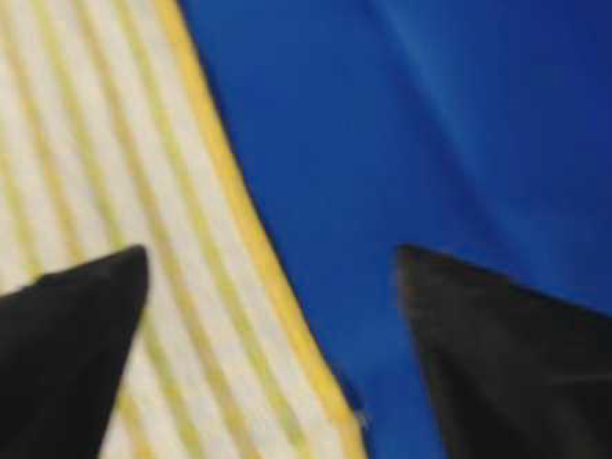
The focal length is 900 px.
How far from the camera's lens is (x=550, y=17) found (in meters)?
0.337

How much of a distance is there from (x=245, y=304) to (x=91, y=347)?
161mm

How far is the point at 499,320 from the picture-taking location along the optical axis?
4.26 inches

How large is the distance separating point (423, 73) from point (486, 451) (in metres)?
0.219

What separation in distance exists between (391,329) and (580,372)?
0.627ft

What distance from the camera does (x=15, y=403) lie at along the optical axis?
92 mm

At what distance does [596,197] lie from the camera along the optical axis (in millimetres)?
306

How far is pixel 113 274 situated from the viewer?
130 mm

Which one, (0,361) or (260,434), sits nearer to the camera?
(0,361)

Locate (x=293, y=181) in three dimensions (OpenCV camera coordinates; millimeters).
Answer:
(-4, -16, 300)

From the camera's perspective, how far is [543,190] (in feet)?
1.003

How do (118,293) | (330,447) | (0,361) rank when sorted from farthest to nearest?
(330,447) → (118,293) → (0,361)

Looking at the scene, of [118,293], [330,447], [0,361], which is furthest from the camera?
[330,447]

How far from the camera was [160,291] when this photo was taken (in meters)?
0.282

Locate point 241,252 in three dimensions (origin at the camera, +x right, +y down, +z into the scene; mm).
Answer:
(-21, 7, 289)

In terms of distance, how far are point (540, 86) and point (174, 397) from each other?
0.169 metres

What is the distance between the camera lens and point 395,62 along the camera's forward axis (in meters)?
0.326

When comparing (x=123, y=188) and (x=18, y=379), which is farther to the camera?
(x=123, y=188)

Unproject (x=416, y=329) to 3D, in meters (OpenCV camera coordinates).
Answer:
(0.018, 0.016, 0.145)

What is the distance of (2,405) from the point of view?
0.291ft

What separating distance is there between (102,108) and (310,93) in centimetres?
7.2

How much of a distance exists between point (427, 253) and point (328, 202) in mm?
156

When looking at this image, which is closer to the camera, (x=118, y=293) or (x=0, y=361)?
(x=0, y=361)
